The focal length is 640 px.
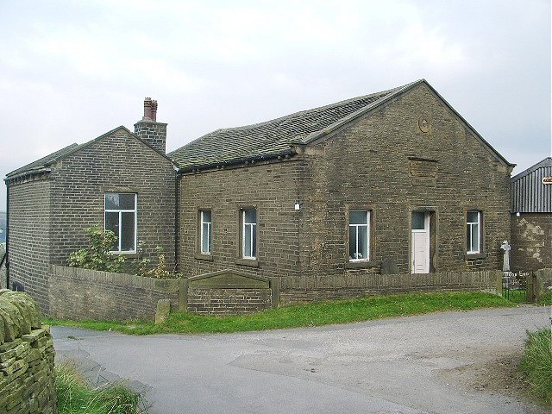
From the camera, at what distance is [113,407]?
8.17 metres

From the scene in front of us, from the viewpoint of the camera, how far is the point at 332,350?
1273 centimetres

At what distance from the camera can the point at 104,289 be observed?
1877cm

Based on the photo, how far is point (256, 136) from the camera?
23.7 meters

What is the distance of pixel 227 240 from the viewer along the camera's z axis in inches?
858

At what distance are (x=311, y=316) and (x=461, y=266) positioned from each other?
816 cm

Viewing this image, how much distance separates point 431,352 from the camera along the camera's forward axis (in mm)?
12383

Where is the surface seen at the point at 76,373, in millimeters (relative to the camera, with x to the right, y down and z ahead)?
(-3156, 2638, 10039)

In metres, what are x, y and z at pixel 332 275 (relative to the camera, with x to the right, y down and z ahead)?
(1.65, 2.00, 18.56)

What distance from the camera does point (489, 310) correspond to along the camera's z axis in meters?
17.7

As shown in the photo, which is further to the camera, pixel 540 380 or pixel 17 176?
pixel 17 176

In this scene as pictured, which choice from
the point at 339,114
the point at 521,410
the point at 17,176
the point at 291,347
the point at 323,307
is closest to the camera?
the point at 521,410

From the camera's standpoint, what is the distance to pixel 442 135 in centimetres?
2170

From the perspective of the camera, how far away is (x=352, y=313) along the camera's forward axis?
16.4 meters

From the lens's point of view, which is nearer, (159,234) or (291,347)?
(291,347)

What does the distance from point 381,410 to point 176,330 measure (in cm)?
765

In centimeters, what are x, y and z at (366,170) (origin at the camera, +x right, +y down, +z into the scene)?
(278, -113, 1962)

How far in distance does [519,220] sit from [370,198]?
26.4 feet

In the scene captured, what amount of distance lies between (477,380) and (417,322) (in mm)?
5754

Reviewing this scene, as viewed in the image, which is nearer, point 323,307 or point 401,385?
point 401,385

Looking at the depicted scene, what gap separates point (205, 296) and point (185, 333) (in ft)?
4.89

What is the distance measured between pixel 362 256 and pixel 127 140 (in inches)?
390

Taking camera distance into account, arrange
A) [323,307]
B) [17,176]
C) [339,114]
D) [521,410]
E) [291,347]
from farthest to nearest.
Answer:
[17,176] → [339,114] → [323,307] → [291,347] → [521,410]
